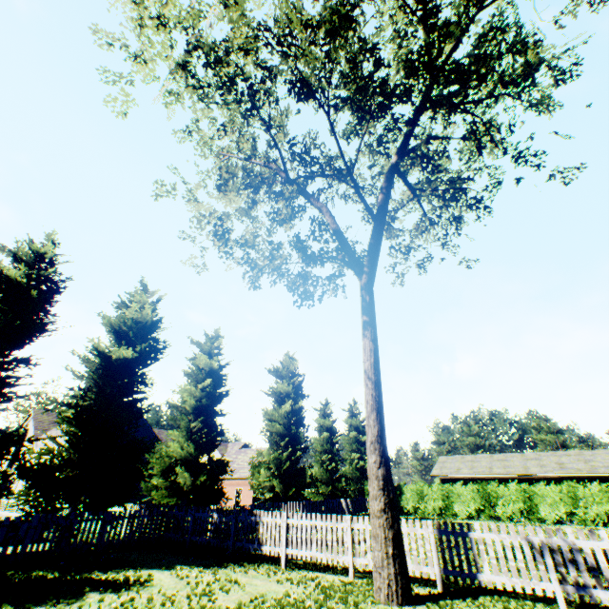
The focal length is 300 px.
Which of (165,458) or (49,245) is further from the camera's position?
(165,458)

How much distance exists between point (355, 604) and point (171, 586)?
460 cm

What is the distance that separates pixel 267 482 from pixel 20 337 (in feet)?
64.1

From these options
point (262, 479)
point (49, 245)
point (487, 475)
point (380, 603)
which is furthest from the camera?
point (487, 475)

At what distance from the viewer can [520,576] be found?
9.07 meters

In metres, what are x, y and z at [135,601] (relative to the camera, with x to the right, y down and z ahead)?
(-3.63, 6.40, 6.55)

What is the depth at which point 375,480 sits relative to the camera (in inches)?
307

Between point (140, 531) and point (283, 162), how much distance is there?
55.1 ft

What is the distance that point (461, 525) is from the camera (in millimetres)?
7895

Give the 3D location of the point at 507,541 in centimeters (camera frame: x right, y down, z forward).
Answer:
(487, 569, 730)

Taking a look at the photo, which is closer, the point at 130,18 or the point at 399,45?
the point at 130,18

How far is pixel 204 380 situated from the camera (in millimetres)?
21047

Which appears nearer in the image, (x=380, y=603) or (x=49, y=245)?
(x=380, y=603)

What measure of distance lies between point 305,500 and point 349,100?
1058 inches

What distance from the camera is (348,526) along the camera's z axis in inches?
366

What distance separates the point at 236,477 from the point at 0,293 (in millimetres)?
39291

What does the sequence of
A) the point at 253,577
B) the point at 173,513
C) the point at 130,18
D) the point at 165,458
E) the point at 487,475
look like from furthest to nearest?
1. the point at 487,475
2. the point at 165,458
3. the point at 173,513
4. the point at 130,18
5. the point at 253,577

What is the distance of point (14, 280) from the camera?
41.0 ft

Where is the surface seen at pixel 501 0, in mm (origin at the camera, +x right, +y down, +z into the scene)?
(7695, -11849, 11867)

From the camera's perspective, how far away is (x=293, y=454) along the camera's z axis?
25594 millimetres

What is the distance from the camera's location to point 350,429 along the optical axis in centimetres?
3866

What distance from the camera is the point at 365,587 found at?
24.8 ft

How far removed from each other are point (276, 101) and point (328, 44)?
2700 millimetres
